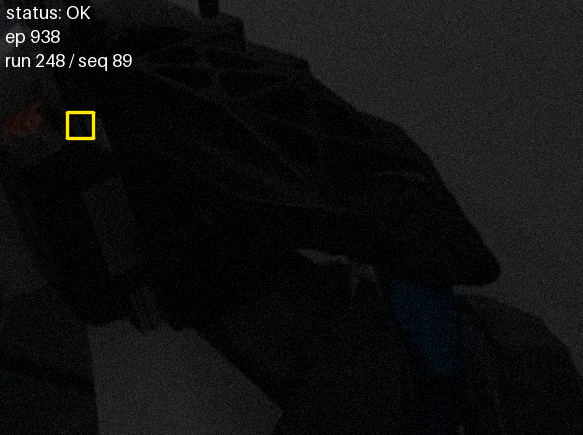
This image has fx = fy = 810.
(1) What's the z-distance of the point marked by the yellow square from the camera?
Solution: Depth: 6 inches.
